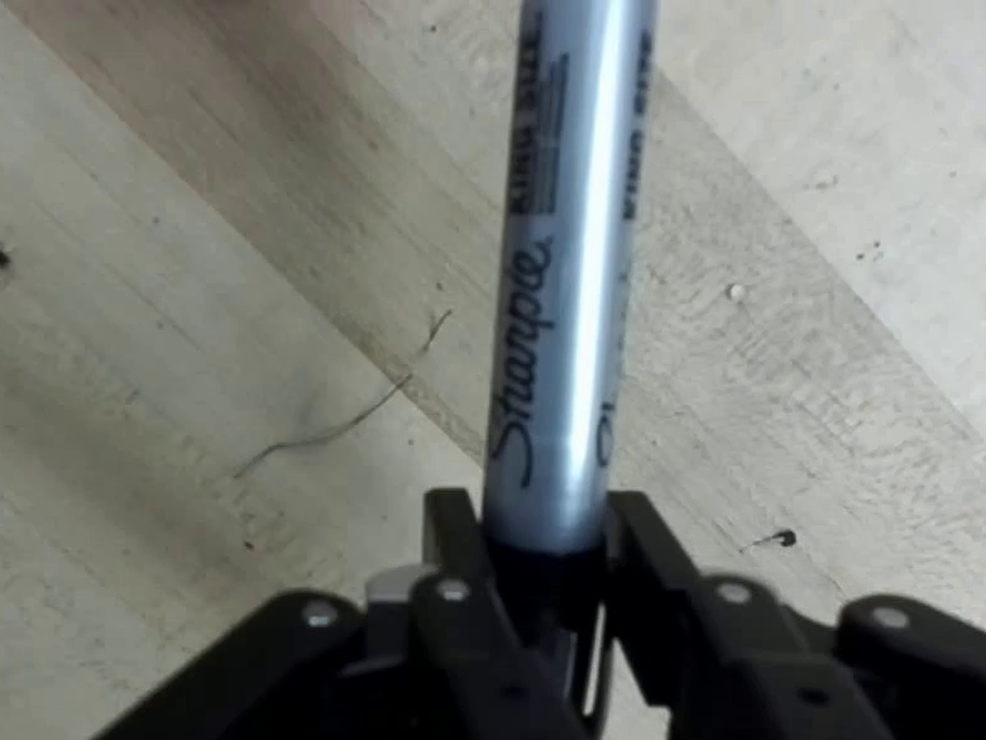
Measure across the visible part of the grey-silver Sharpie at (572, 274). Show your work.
True size ≈ 2.0 cm
Edges: (501, 268), (629, 280)
Size in the image = √((629 − 501)² + (280 − 268)²) = 129 px
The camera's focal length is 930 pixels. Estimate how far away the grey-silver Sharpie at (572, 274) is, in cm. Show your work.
Depth = focal length × true size ÷ size in the image = 930 × 2.0 ÷ 129 = 14.4 cm
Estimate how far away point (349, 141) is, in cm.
21.3
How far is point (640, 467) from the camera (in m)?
0.233
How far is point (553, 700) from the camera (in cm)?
9.8
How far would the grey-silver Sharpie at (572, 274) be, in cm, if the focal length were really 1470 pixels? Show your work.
Depth = focal length × true size ÷ size in the image = 1470 × 2.0 ÷ 129 = 22.8 cm
